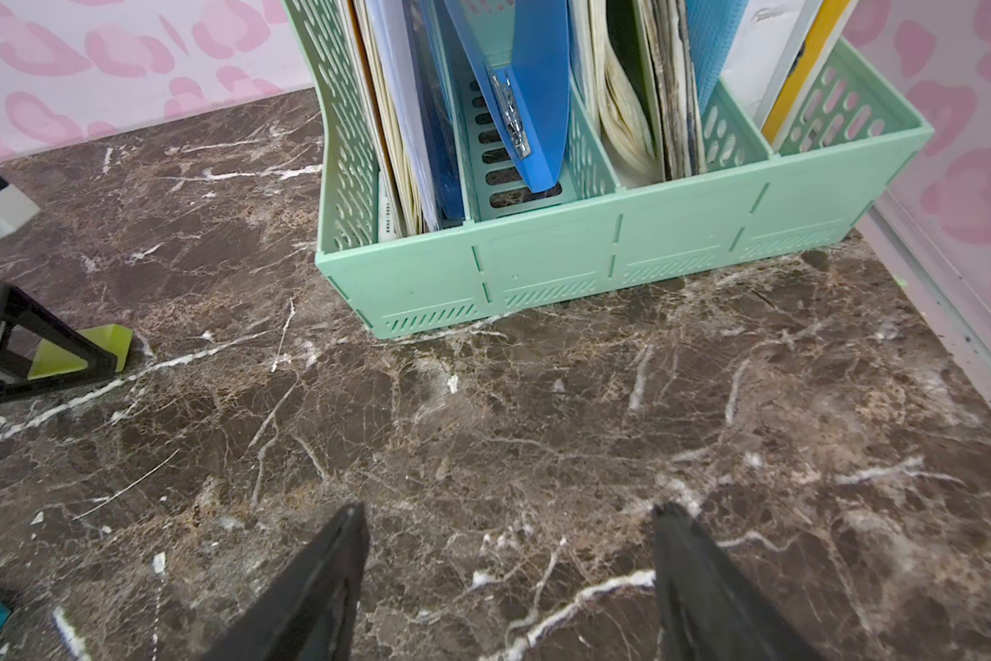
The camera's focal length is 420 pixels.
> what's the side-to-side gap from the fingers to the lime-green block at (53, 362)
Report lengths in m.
0.310 metres left.
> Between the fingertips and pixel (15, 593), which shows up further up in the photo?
The fingertips.
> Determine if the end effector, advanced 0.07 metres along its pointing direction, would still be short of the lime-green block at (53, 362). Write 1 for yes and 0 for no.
1
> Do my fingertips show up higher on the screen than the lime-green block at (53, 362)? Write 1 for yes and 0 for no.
0.
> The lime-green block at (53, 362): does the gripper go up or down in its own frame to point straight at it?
Down.
